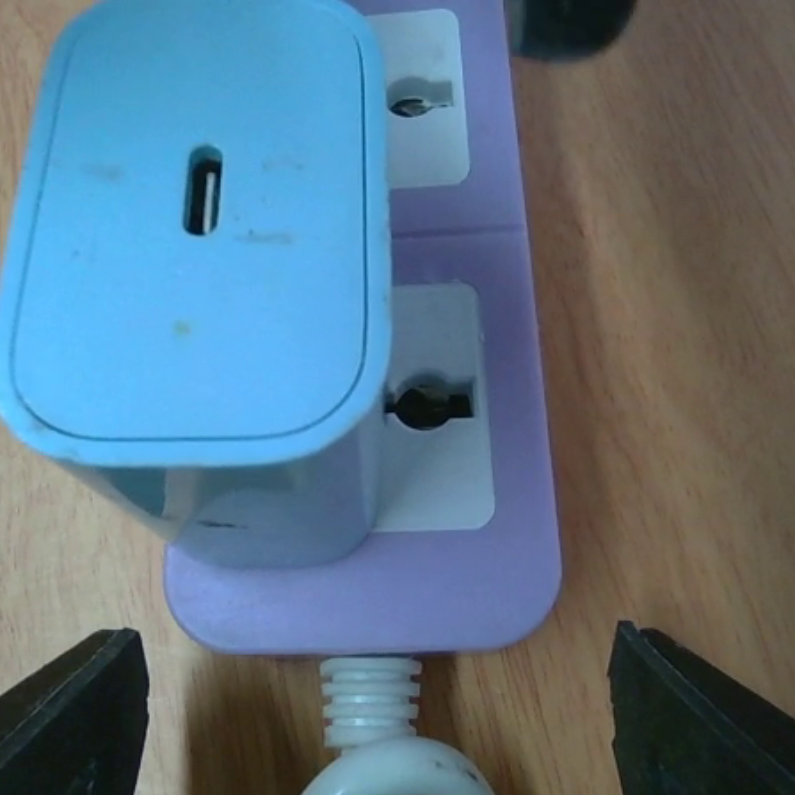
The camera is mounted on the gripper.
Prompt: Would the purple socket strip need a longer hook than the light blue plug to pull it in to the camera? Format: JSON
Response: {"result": "yes"}

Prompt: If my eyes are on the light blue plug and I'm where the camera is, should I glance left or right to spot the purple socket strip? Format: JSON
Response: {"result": "right"}

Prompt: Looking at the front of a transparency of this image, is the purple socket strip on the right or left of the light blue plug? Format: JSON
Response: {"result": "right"}

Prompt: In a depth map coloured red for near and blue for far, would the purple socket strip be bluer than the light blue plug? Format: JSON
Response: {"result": "yes"}

